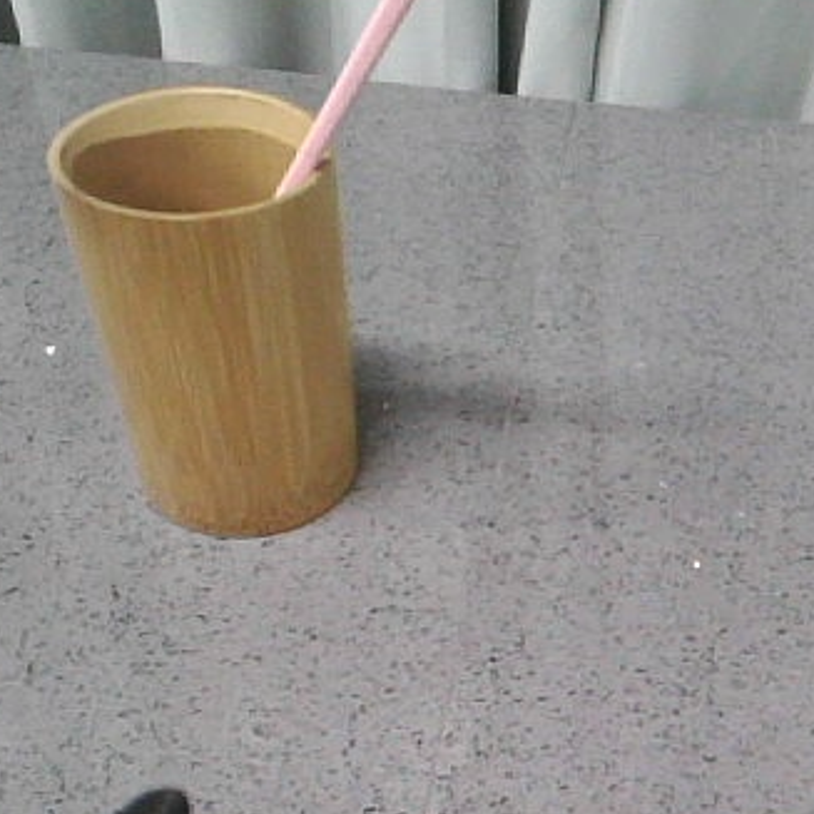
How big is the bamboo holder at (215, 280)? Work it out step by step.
Real span ≈ 14.7 cm
Edges: (168, 89), (298, 524)
Span in the image = √((298 - 168)² + (524 - 89)²) = 454 px
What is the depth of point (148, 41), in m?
0.716
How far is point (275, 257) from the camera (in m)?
0.358
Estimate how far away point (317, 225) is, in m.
0.365
